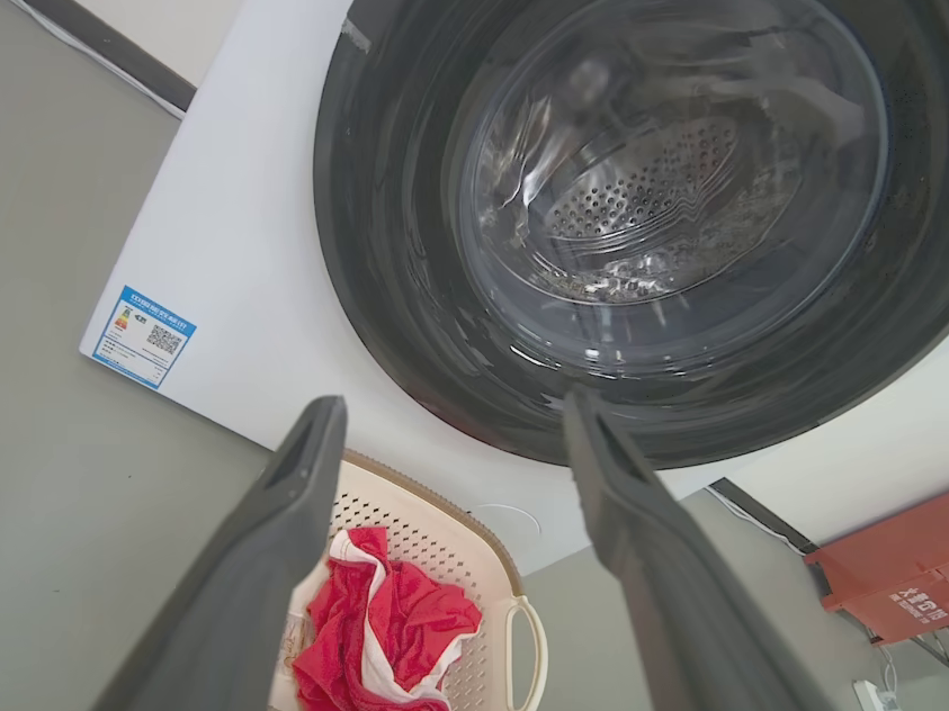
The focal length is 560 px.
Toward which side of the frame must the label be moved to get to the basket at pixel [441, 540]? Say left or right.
right
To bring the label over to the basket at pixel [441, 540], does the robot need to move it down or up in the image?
down
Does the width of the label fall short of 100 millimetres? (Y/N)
Y.
